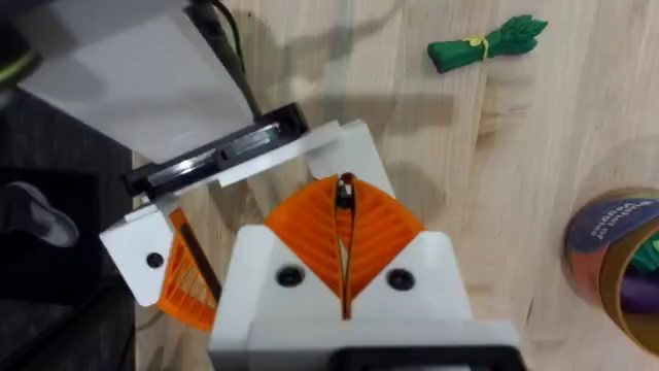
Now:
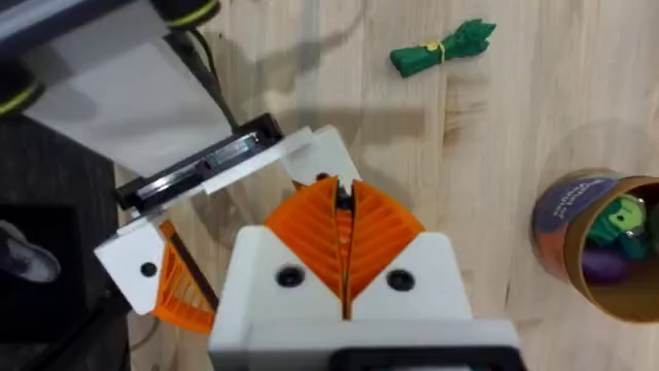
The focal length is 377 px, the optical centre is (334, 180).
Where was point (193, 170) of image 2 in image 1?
[208, 159]
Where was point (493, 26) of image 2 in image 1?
[544, 23]
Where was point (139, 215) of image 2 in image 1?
[149, 202]
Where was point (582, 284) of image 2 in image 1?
[617, 313]
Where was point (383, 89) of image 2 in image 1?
[417, 83]
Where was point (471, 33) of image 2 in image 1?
[518, 30]
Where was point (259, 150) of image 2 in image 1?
[282, 143]
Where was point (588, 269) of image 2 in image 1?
[625, 297]
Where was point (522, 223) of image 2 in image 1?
[553, 238]
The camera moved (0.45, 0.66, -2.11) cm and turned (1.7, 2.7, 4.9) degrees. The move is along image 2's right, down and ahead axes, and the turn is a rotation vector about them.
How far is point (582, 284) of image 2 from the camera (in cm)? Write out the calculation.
In image 1: (617, 313)
Lens distortion: small
With the camera's turn undone = (617, 313) rotated by (-1.7, -2.7, -4.9) degrees = (603, 297)
Shift in x = 603 − 582 = 21 px
Pixels from centre = 603 − 334 = 269 px
Depth = (focal length × move right − pixels from centre × move ahead) ÷ shift = (377 × 0.45 − 269 × (-2.11)) ÷ 21 = (169.65 − (-567.59)) ÷ 21 = 737.24 ÷ 21 = 35.1 cm
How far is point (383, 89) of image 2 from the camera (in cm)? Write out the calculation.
In image 1: (417, 83)
Lens distortion: small
With the camera's turn undone = (417, 83) rotated by (-1.7, -2.7, -4.9) degrees = (390, 90)
Shift in x = 390 − 383 = 7 px, too small to triangulate
Depth by eye ≈ 40.6 cm
